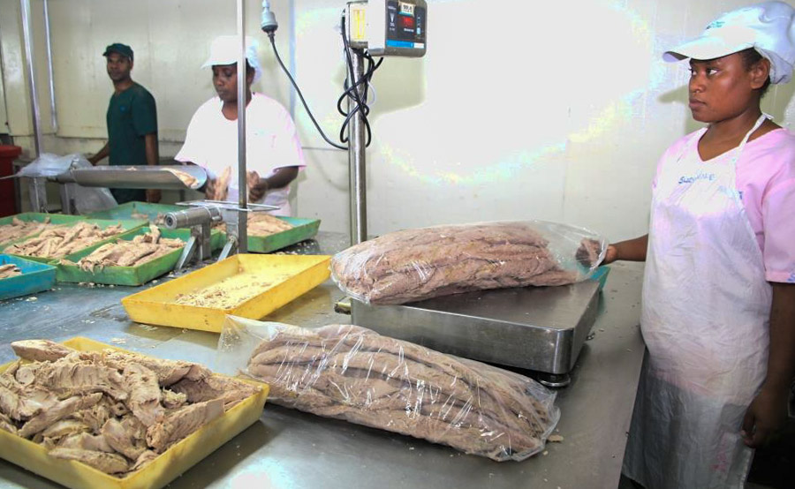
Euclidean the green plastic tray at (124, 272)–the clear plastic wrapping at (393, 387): 1.07 m
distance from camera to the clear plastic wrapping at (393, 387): 1.46 m
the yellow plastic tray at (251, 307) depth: 1.87 m
